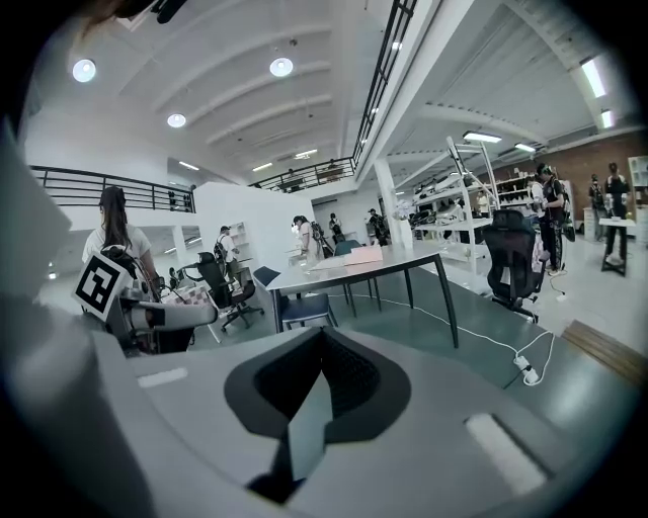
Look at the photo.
The z-distance from the camera to the table seen at (406, 265) is 0.80 m.
A string stretched from the table seen at (406, 265) to the paper seen at (360, 255) would measure 0.28 m.
Measured from the camera, the closer of the paper seen at (360, 255) and the spot at (268, 117) is the paper seen at (360, 255).
For the spot at (229, 123) versus the spot at (392, 189), the deeper object is the spot at (229, 123).
The camera sees the spot at (262, 198) at a depth of 4.22 m.
In this image, the depth of the spot at (190, 170) is roughly 5.13 m.
Weighing the spot at (224, 161) against the spot at (448, 163) for camera distance, the nearer is the spot at (448, 163).
